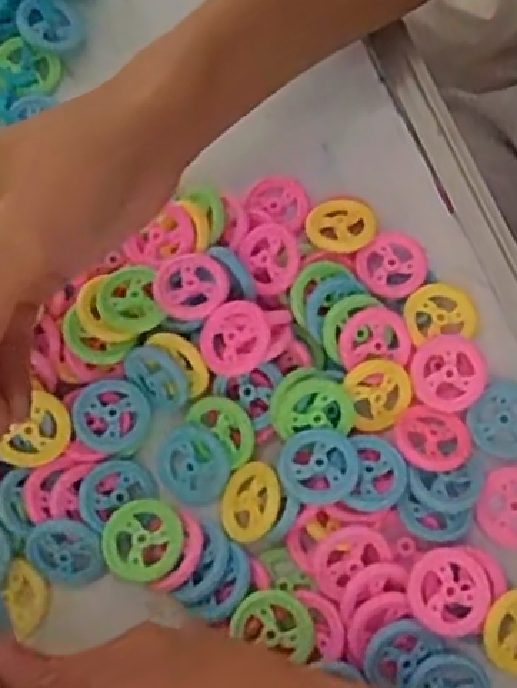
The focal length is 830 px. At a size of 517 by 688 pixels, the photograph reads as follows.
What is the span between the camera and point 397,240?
13.63 inches

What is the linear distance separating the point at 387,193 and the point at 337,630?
0.631 ft

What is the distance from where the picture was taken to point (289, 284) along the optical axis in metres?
0.335

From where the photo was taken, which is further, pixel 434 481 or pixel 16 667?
pixel 434 481

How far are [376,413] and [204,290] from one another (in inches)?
3.30

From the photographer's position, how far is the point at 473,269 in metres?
0.360

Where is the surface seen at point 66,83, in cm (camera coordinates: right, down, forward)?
(-9.2, -12.5, 39.9)

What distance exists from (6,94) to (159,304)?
132 mm

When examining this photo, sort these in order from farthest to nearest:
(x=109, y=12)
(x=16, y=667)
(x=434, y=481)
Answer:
(x=109, y=12) > (x=434, y=481) > (x=16, y=667)

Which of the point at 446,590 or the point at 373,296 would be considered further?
the point at 373,296

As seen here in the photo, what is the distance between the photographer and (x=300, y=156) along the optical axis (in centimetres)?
37.8

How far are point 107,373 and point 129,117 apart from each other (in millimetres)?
118

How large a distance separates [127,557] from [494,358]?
161 millimetres

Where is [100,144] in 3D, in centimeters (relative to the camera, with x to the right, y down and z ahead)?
(-4.9, -6.2, 26.0)

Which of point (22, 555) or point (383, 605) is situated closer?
point (383, 605)

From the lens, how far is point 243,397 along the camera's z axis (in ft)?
1.083

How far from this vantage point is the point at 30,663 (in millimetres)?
285

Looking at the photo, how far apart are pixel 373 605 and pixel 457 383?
8.9cm

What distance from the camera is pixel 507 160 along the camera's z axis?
0.450 m

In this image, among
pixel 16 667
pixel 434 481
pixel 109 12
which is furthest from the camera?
pixel 109 12

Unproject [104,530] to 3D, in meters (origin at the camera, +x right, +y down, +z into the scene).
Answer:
(-0.057, 0.069, 0.322)

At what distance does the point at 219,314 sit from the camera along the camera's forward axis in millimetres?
328

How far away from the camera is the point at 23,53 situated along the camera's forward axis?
1.277 ft
